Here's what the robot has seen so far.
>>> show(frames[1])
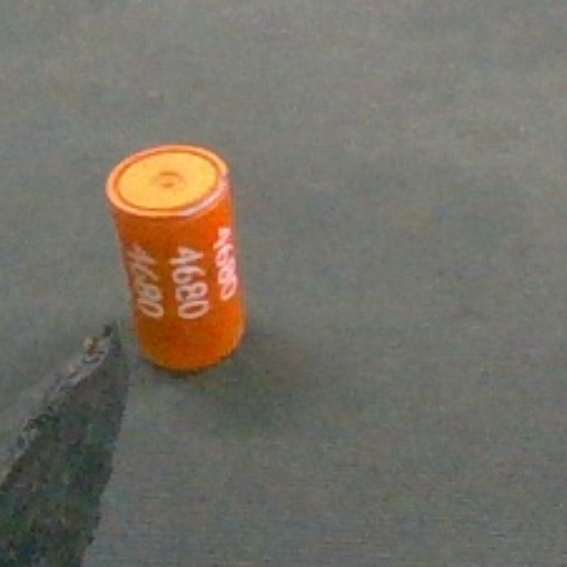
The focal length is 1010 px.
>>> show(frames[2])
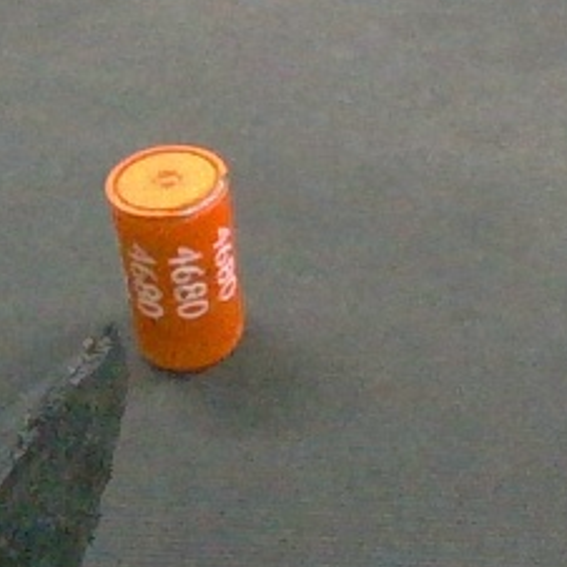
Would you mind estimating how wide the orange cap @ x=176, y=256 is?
43 millimetres
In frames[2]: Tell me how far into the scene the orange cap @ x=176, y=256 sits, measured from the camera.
370 millimetres
